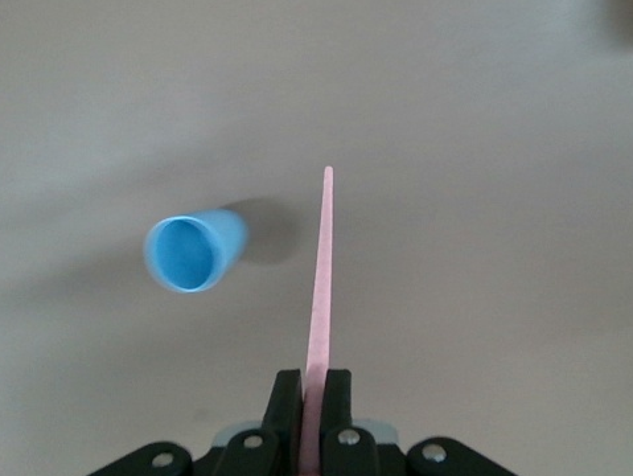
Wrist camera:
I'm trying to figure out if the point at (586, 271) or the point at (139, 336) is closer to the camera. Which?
point at (586, 271)
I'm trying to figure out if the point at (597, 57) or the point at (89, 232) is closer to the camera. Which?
point at (597, 57)
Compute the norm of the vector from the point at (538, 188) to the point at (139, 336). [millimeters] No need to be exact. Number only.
516
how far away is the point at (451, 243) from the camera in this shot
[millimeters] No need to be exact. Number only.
560
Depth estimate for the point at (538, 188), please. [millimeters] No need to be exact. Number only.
525
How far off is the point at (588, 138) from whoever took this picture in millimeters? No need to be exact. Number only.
501
